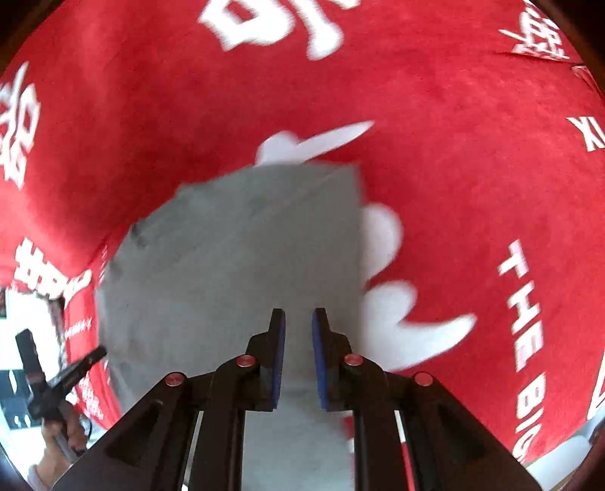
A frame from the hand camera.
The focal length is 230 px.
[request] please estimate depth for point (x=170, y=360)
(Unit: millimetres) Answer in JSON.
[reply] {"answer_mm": 206}
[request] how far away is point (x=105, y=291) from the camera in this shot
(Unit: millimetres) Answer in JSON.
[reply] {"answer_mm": 314}
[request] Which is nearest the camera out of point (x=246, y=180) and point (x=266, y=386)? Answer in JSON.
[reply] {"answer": "point (x=266, y=386)"}
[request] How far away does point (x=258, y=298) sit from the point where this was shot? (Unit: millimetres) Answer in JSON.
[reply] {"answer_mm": 186}
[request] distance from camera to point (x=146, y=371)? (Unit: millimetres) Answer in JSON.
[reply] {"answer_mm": 222}
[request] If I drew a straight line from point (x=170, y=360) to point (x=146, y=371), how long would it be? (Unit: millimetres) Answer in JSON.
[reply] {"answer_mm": 68}
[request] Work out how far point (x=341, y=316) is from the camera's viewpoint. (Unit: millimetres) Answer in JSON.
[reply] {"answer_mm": 163}
